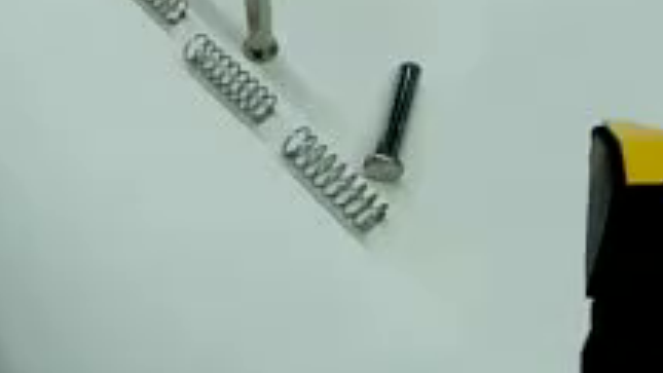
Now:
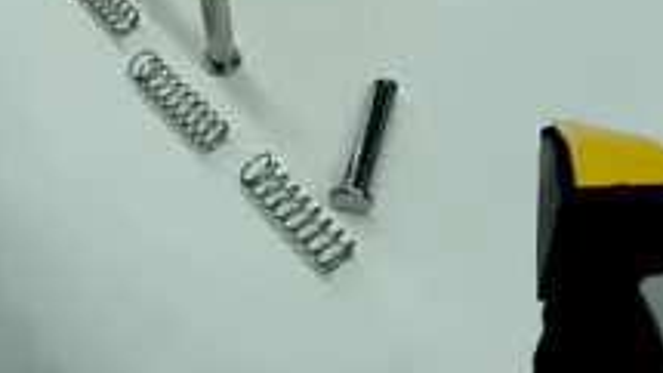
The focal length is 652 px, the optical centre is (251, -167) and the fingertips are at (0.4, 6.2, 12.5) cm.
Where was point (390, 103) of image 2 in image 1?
[414, 83]
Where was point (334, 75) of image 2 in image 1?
[364, 59]
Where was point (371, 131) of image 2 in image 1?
[398, 107]
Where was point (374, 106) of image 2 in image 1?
[400, 86]
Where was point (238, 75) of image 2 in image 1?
[276, 61]
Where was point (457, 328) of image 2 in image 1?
[487, 283]
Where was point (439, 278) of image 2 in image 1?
[468, 237]
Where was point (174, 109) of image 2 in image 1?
[227, 87]
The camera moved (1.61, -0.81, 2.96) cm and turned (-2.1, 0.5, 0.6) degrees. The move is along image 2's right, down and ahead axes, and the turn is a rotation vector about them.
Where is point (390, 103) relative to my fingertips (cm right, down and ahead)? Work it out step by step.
In image 1: (414, 83)
Lens distortion: noticeable, but triangulation still works here
Without the rotation = (414, 83) rotated by (2.1, -0.5, -0.6) degrees = (408, 54)
Disparity in y = 54 − 103 = -49 px
Pixels from centre = 54 − (-167) = 221 px
Depth = (focal length × move down − pixels from centre × move ahead) / disparity = (652 × (-0.81) − 221 × 2.96) / (-49) = (-528.12 − 654.16) / (-49) = -1182.28 / (-49) = 24.1 cm
Right of the camera ≈ 5.6 cm
Down from the camera ≈ 10.8 cm
From the fingertips = (right, down, depth) − fingertips = (5.6, 10.8, 24.1) − (0.4, 6.2, 12.5) = (5.2, 4.6, 11.6) cm
If I closed now, would that point be between the fingertips? no
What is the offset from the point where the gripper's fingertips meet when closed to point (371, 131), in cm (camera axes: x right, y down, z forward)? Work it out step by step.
In image 1: (398, 107)
Lens distortion: noticeable, but triangulation still works here
Without the rotation = (398, 107) rotated by (2.1, -0.5, -0.6) degrees = (393, 77)
Disparity in y = 77 − 131 = -54 px
Pixels from centre = 77 − (-167) = 244 px
Depth = (focal length × move down − pixels from centre × move ahead) / disparity = (652 × (-0.81) − 244 × 2.96) / (-54) = (-528.12 − 722.24) / (-54) = -1250.36 / (-54) = 23.2 cm
Right of the camera ≈ 4.7 cm
Down from the camera ≈ 11.5 cm
From the fingertips = (right, down, depth) − fingertips = (4.7, 11.5, 23.2) − (0.4, 6.2, 12.5) = (4.3, 5.3, 10.7) cm
If I closed now, would that point be between the fingertips? no
